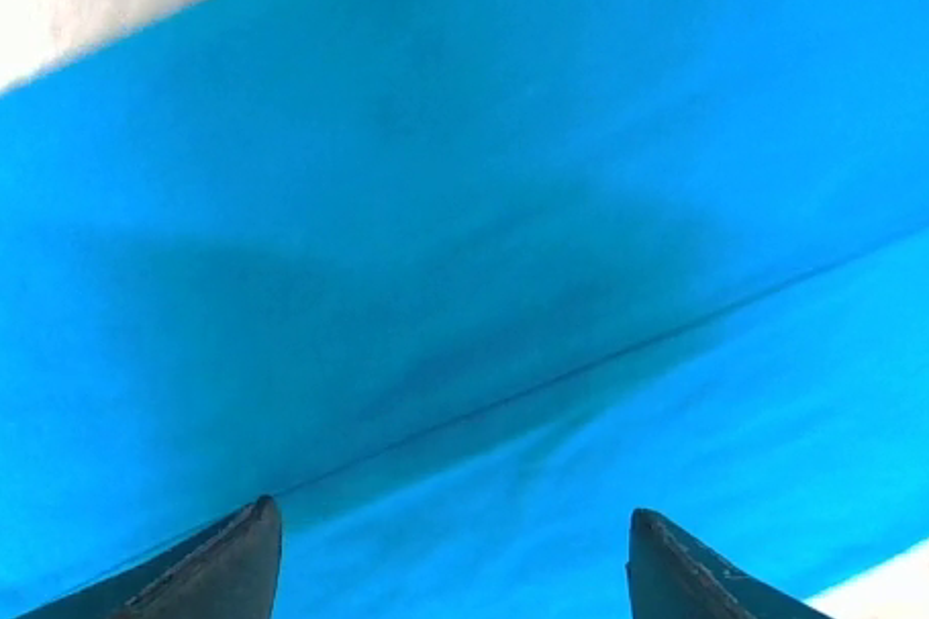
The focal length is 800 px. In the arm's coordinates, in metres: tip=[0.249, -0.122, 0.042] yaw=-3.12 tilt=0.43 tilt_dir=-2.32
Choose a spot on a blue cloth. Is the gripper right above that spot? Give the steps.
Blue cloth: pixel (470, 244)
Spot straight below the gripper: (413, 434)
Error right in the picture ≈ 0.013 m
Error up in the picture ≈ 0.043 m
Picture right, in the arm's axes = (cos(yaw), sin(yaw)) = (cos(-3.12), sin(-3.12)) = (-1.000, -0.022)
Picture up, in the arm's axes = (-sin(yaw), cos(yaw)) = (0.022, -1.000)
Move = error right × picture right + error up × picture up = 0.013 × (-1.000, -0.022) + 0.043 × (0.022, -1.000) = (-0.012, -0.043) m
Target = tip + move = (0.249, -0.122) + (-0.012, -0.043) = (0.237, -0.165) m
Distance to move = √((-0.012)² + (-0.043)²) = 0.045 m
Lined up (within 0.02 m)? 0.045 ≥ 0.02, so no
